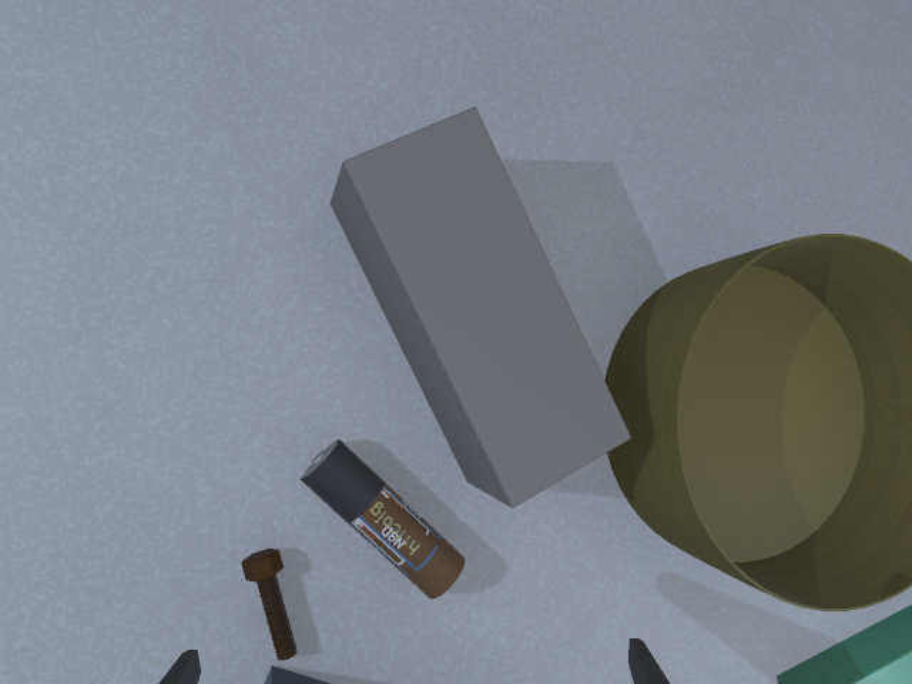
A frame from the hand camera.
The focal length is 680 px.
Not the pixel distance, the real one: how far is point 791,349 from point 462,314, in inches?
around 7.3 in
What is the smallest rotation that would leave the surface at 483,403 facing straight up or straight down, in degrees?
around 0°
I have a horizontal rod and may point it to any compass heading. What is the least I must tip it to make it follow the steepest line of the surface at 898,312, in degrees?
around 89°
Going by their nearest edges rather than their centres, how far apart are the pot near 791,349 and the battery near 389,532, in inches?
around 3.0 in
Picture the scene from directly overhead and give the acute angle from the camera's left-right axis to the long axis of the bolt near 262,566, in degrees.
around 75°
